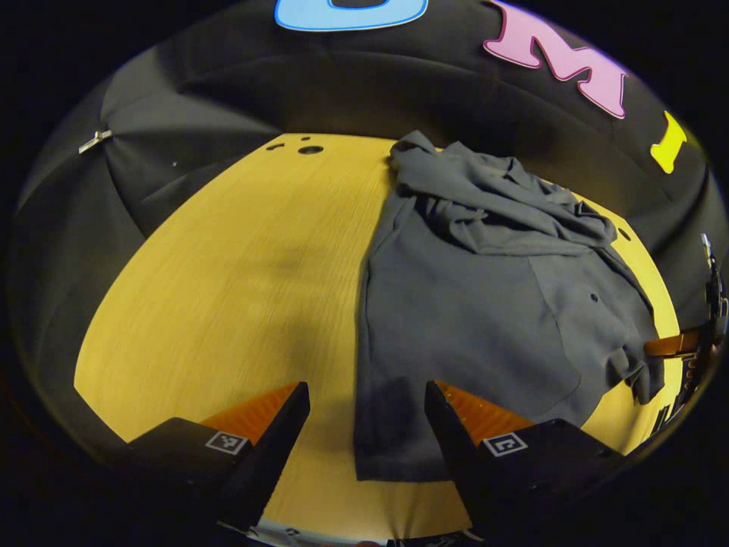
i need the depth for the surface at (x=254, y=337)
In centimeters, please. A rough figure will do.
It's about 19 centimeters away.
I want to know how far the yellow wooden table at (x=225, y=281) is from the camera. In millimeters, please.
About 224 millimeters.
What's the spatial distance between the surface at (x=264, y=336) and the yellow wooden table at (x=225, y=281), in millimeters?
My estimate is 86 millimeters.
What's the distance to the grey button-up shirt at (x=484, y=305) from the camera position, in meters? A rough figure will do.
The camera is 0.21 meters from the grey button-up shirt at (x=484, y=305).
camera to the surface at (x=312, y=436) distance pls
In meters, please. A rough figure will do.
Somewhere near 0.14 meters.
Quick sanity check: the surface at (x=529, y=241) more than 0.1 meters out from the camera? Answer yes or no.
Yes.
